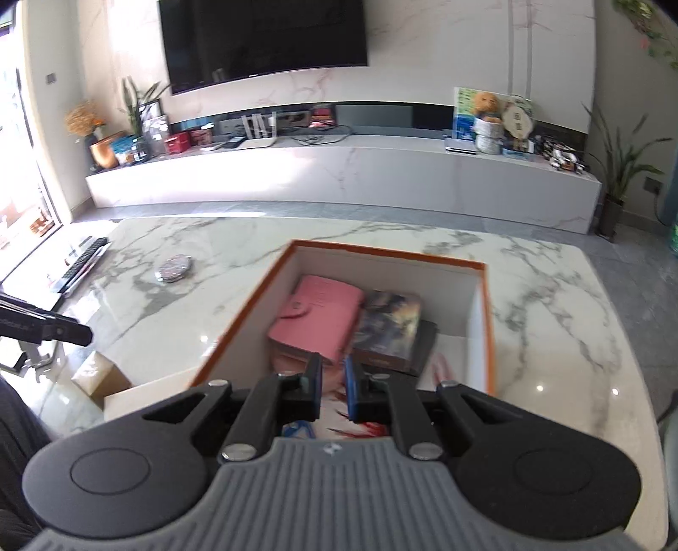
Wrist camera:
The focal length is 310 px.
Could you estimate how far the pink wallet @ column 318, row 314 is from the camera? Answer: 337 millimetres
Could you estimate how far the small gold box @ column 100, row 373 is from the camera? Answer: 294 millimetres
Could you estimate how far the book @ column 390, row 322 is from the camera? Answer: 331 millimetres
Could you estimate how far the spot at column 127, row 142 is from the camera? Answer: 1706 millimetres
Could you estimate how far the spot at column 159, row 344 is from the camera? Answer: 401 millimetres
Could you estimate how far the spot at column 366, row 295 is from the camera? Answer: 365 millimetres
